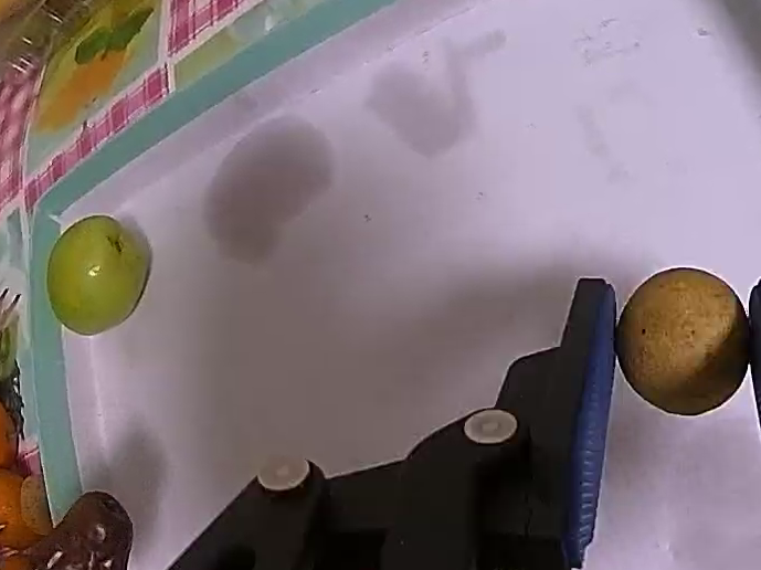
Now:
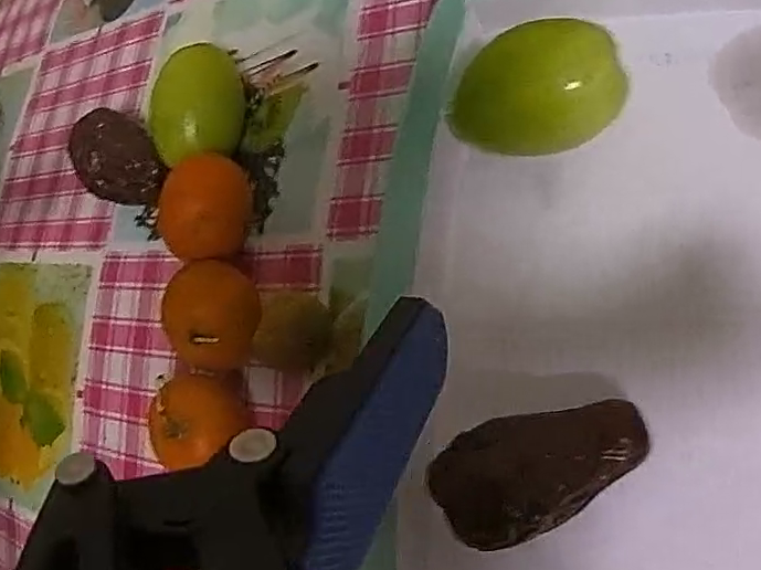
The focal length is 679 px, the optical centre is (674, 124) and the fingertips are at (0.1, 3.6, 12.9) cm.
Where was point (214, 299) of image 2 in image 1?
out of view
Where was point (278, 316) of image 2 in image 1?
[27, 497]
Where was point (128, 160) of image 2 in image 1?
out of view
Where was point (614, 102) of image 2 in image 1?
[138, 270]
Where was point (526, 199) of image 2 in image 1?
[122, 362]
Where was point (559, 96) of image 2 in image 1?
[86, 287]
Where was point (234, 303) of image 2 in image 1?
[8, 496]
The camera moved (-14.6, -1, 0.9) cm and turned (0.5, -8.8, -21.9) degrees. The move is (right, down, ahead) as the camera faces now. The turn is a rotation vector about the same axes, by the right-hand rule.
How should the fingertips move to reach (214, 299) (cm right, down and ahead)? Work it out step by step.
Match in image 1: out of view, so can't triangulate
Depth ≈ 16.1 cm
Right of the camera ≈ -13.5 cm
Down from the camera ≈ 5.1 cm
From the fingertips = (right, down, depth) - fingertips = (-13.5, 5.1, 16.1) - (0.1, 3.6, 12.9) = (-13.6, 1.5, 3.2) cm
Would the fingertips close on that exact spot? no
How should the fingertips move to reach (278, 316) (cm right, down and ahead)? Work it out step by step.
Match in image 1: (27, 497)
Lens distortion: too large to triangulate
Depth ≈ 16.3 cm
Right of the camera ≈ -11.2 cm
Down from the camera ≈ 5.4 cm
From the fingertips = (right, down, depth) - fingertips = (-11.2, 5.4, 16.3) - (0.1, 3.6, 12.9) = (-11.3, 1.8, 3.4) cm
Would the fingertips close on that exact spot? no
